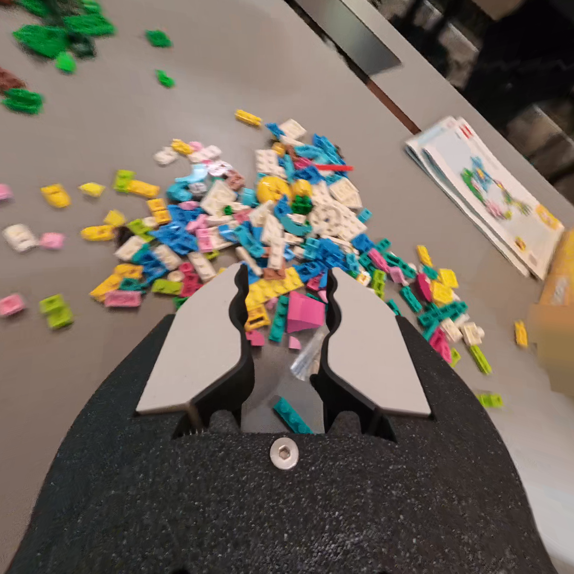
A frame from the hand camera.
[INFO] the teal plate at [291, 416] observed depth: 143 mm
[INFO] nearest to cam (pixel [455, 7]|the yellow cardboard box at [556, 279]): the yellow cardboard box at [556, 279]
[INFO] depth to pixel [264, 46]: 265 mm
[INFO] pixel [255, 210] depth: 177 mm
